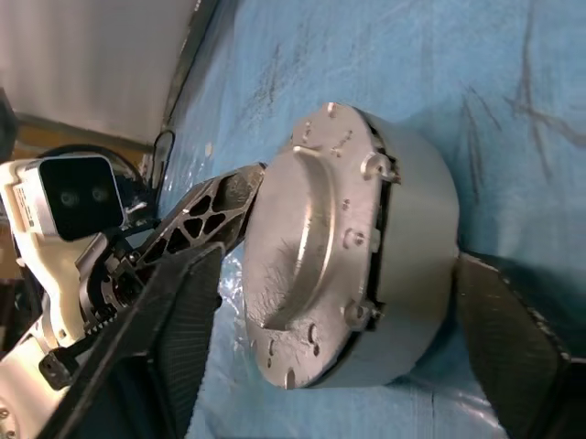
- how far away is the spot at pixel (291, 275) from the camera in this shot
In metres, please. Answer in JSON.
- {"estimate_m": 0.094}
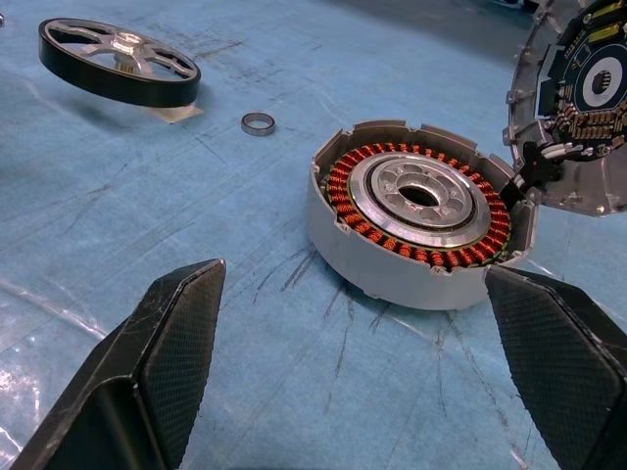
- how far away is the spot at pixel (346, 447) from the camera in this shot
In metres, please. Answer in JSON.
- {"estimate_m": 0.117}
